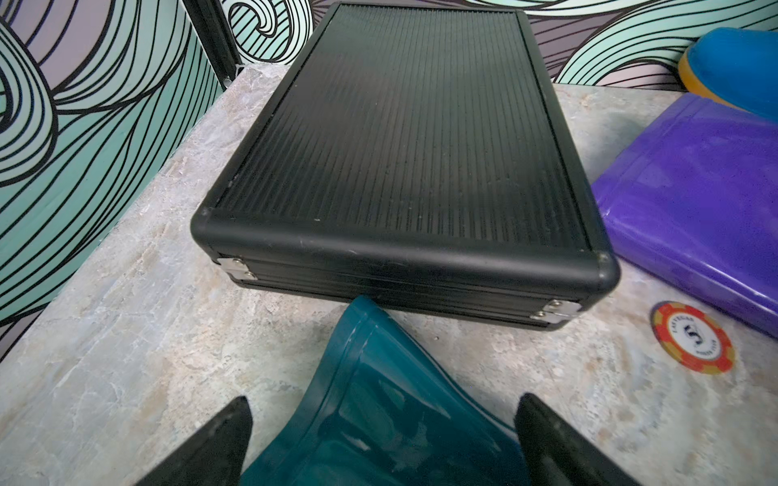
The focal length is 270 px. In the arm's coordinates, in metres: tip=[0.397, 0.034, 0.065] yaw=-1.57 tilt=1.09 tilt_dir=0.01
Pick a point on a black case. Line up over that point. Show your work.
Black case: at (401, 186)
Where the gripper would land: (385, 411)
Gap right in the image ≈ 0.009 m
Gap up in the image ≈ 0.095 m
Image right, in the arm's axes = (cos(yaw), sin(yaw)) = (cos(-1.57), sin(-1.57)) = (0.001, -1.000)
Image up, in the arm's axes = (-sin(yaw), cos(yaw)) = (1.000, 0.001)
Move = gap right × image right + gap up × image up = 0.009 × (0.001, -1.000) + 0.095 × (1.000, 0.001) = (0.095, -0.009) m
New position = tip + move = (0.397, 0.034) + (0.095, -0.009) = (0.492, 0.025) m
Length of the move = √(0.095² + (-0.009)²) = 0.095 m
Lined up to begin with (within 0.02 m)? 0.095 ≥ 0.02, so no
